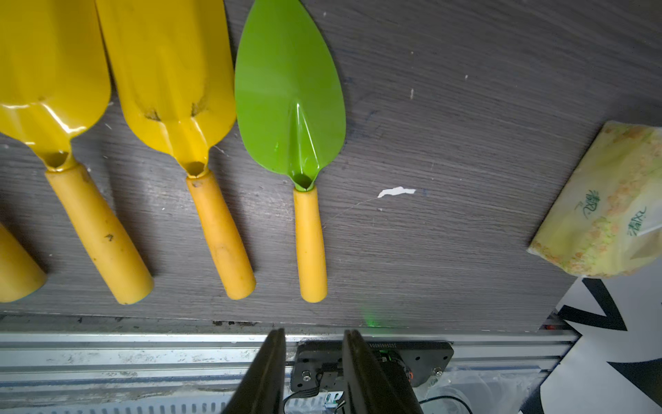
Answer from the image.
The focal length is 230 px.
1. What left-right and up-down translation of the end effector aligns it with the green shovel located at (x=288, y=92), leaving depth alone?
left 2.2 centimeters, up 8.4 centimeters
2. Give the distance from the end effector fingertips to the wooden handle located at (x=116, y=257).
15.1 centimeters
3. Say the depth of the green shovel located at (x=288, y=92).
14.2 centimeters
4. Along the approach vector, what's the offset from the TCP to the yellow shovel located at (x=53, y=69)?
6.9 centimeters
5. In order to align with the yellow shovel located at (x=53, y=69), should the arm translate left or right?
left
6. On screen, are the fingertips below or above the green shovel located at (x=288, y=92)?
below
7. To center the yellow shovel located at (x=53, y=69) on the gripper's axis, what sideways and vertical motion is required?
left 13.5 centimeters, up 9.4 centimeters
